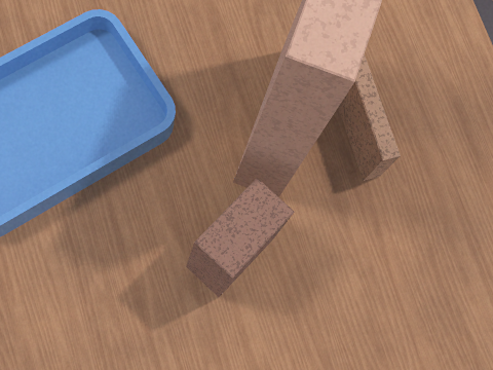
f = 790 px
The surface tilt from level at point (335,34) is 0 deg.
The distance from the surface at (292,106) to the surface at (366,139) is 14.6 centimetres.
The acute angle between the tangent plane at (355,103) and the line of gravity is 0 deg.
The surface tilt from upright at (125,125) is 90 deg.
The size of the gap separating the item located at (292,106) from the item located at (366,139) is 0.5 centimetres.
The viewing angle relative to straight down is 18 deg.
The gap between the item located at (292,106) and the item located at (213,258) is 1.7 centimetres.
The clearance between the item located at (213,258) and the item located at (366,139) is 7.8 centimetres.
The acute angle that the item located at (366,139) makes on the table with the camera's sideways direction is 74 deg.
